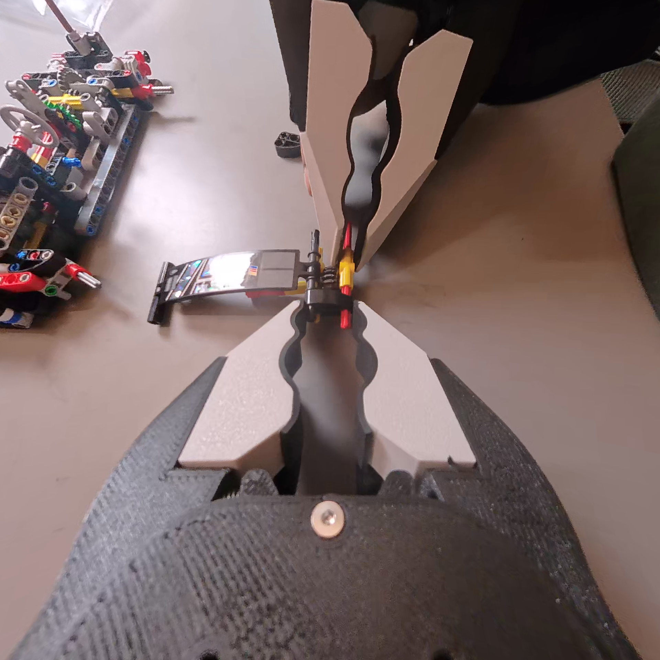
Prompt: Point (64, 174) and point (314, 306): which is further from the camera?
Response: point (64, 174)

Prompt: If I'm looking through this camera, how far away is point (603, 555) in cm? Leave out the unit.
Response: 11.8

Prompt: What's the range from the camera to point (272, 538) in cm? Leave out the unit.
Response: 4.8

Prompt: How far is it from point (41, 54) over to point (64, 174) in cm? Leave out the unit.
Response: 20.7

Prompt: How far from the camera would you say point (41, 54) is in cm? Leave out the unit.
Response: 26.4

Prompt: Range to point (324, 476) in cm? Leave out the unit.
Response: 13.5

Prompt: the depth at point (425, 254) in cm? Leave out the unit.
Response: 17.0

